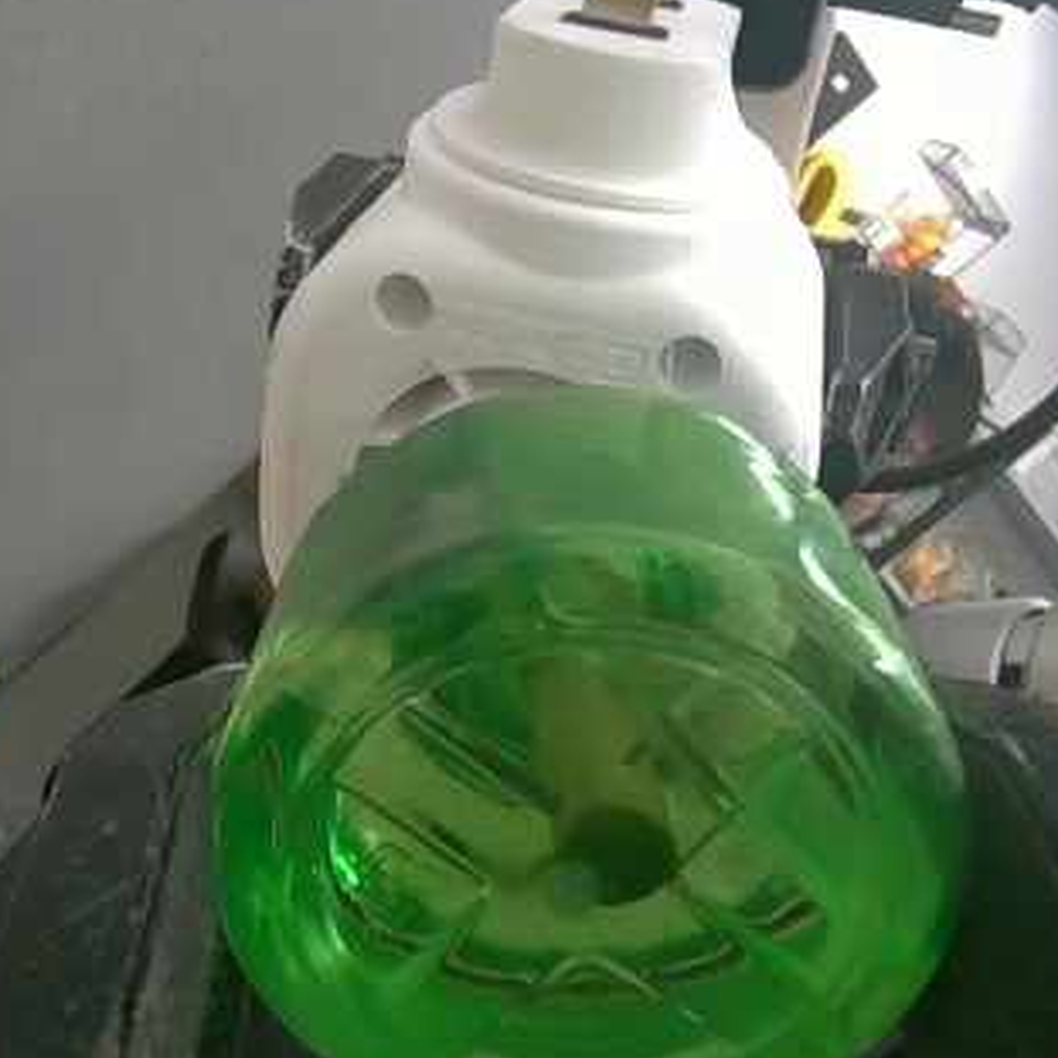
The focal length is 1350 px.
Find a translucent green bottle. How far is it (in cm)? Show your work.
Pixel: (586, 780)
Edges: (216, 765), (957, 765)
Size in the image = 957 - 216 = 741 px
Physical size ≈ 4.2 cm
Depth = focal length * physical size / size in the image = 1350 * 4.2 / 741 = 7.7 cm
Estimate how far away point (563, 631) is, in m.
0.074
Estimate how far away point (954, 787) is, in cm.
7.5
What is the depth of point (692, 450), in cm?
8.8
